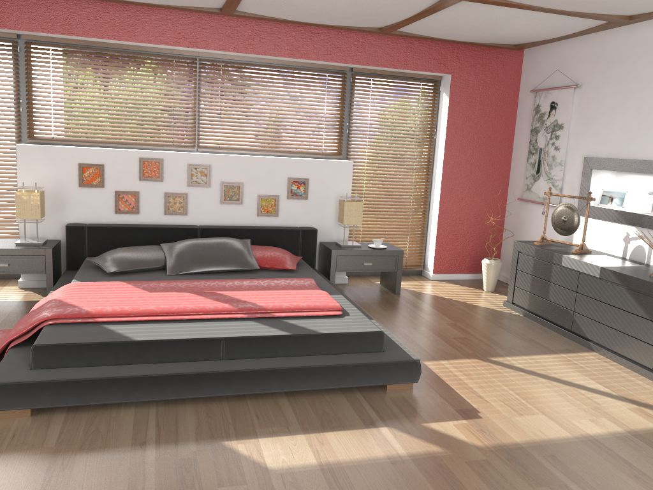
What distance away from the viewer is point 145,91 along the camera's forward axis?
505cm

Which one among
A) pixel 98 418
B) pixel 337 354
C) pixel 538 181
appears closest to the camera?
pixel 98 418

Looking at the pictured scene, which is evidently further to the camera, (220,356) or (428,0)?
(428,0)

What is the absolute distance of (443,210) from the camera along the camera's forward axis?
589 centimetres

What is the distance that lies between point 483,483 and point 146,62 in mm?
4350

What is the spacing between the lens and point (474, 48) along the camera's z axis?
18.5 ft

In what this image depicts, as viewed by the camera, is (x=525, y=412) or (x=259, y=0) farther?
(x=259, y=0)

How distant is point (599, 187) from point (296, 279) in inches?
110

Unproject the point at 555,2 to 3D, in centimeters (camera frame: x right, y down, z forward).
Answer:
(150, -159, 371)

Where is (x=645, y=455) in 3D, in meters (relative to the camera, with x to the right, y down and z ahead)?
(1.49, 0.99, 2.65)

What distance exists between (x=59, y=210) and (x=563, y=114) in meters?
4.55

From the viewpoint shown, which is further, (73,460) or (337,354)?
(337,354)

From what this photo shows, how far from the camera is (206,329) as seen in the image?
122 inches

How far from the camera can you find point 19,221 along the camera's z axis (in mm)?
4710

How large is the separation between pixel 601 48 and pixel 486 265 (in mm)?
2146

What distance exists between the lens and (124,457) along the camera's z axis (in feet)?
7.85

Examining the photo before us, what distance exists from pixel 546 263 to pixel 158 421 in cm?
327

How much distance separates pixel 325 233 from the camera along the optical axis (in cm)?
547

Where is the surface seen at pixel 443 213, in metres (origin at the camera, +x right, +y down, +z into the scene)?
(1.22, -0.33, 5.89)

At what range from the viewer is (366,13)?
424cm

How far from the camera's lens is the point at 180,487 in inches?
87.0

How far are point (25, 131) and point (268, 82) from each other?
2.17 m

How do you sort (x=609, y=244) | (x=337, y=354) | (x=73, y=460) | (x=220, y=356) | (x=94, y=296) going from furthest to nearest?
(x=609, y=244) → (x=94, y=296) → (x=337, y=354) → (x=220, y=356) → (x=73, y=460)
